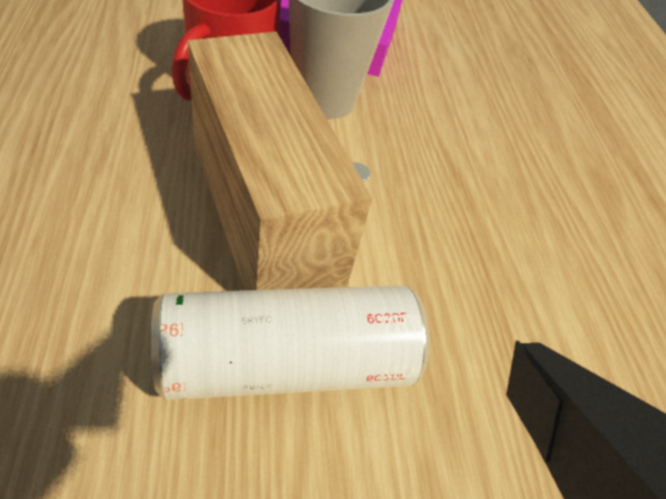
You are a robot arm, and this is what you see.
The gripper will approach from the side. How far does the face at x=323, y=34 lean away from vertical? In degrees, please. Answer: 7
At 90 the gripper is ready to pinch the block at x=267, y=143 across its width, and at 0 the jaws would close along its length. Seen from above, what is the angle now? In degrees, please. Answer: 72
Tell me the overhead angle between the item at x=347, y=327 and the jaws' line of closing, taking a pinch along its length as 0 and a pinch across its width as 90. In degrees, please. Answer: 5
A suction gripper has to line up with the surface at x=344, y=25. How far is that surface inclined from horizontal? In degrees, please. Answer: 83
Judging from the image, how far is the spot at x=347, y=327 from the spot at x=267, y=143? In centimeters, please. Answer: 10.5
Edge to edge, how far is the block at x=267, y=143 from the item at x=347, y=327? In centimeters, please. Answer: 0.5
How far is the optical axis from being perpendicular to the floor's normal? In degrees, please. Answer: 49
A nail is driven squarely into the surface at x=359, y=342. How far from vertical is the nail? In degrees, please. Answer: 35
